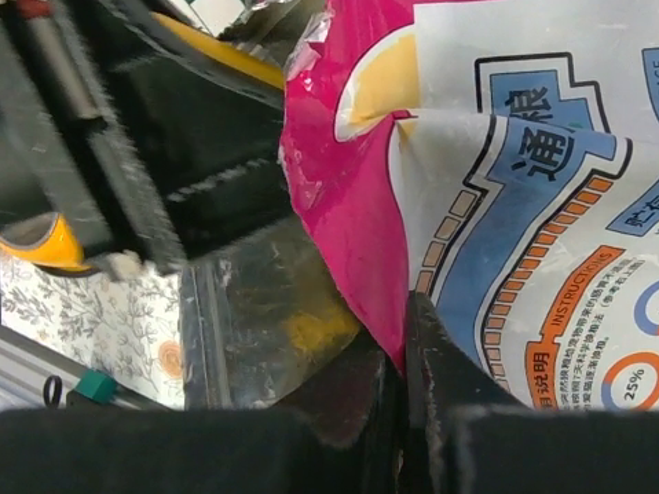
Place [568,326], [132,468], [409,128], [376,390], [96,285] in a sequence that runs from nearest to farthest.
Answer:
[132,468], [376,390], [409,128], [568,326], [96,285]

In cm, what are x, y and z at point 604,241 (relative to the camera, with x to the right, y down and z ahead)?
(7.9, -0.2, 16.3)

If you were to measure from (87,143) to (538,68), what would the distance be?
128 mm

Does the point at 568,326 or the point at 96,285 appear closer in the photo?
the point at 568,326

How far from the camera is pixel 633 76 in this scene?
0.155m

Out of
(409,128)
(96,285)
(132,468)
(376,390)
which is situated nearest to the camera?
(132,468)

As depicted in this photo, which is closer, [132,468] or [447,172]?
[132,468]

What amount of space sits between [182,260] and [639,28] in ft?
0.499

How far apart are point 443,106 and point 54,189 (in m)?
0.111

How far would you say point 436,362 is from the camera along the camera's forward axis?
96 millimetres

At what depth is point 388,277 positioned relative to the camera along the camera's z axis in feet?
0.406

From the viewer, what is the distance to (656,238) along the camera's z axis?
16.5 cm

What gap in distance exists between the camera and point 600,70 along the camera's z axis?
155mm

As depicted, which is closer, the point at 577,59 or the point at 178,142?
the point at 577,59

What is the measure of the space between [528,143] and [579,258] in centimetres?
3.9

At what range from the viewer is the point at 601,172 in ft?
0.508

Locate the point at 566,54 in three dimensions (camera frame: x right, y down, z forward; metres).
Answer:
(0.065, -0.053, 0.155)

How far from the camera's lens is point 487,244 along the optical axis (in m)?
0.158

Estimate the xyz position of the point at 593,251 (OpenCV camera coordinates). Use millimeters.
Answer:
(76, 1, 164)

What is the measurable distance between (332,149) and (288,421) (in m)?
0.118

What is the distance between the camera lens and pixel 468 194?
0.498 feet

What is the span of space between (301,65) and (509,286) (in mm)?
82

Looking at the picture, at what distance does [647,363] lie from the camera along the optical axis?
0.178 meters
